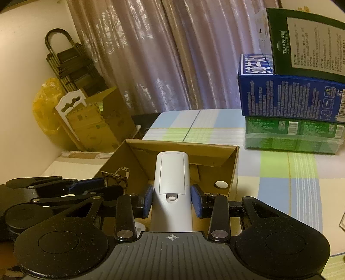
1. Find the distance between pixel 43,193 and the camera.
~13.8 cm
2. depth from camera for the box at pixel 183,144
~25.2 cm
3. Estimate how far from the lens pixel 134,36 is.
~115.3 cm
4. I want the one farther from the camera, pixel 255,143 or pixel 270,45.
pixel 255,143
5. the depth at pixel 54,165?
~121.5 cm
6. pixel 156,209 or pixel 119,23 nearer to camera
pixel 156,209
